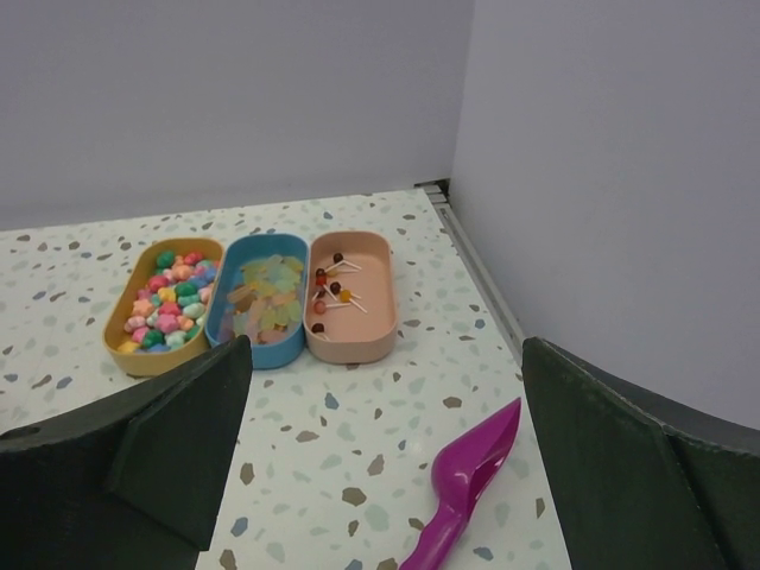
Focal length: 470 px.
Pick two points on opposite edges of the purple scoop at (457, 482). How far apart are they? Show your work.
Actual span: about 4.8 cm
Opposite edges: (433, 468), (480, 496)
Span in pixels = sqrt((480 - 433)^2 + (496 - 468)^2) = 55 px
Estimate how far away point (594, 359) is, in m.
0.46
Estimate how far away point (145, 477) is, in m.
0.09
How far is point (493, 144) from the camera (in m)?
0.63
